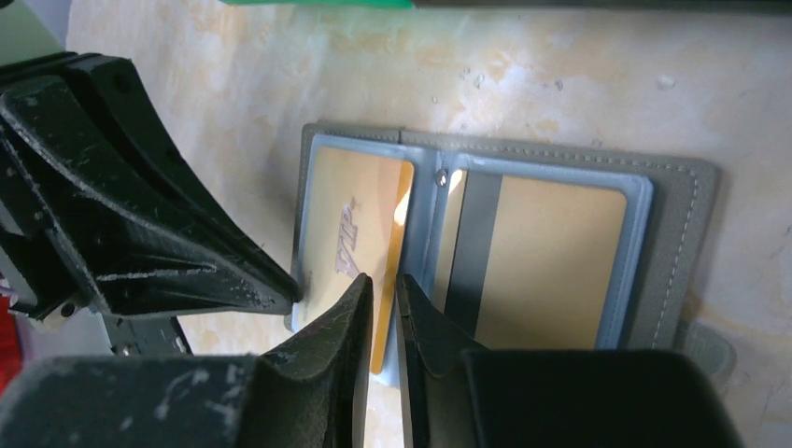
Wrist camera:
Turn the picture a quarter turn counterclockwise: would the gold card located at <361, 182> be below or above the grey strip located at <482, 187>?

below

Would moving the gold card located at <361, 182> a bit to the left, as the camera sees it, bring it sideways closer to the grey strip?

no

